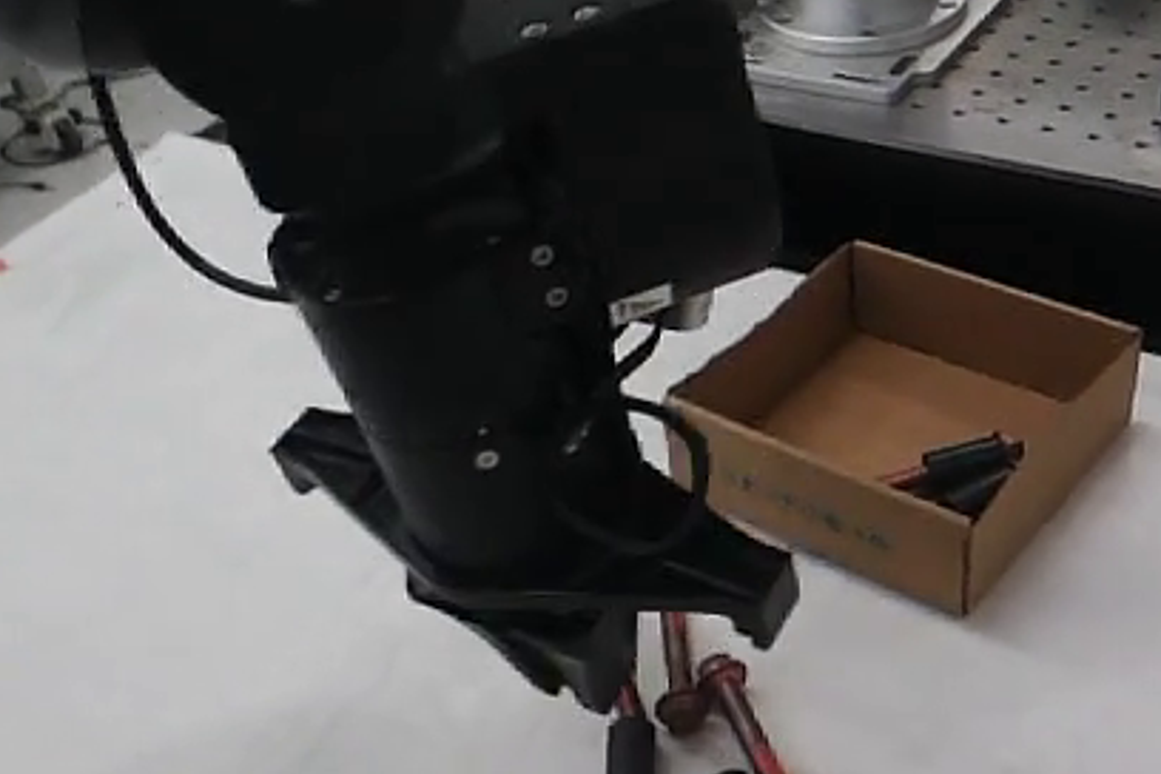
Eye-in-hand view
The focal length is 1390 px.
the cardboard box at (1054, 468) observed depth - 56.5 centimeters
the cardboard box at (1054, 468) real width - 16.0 centimeters
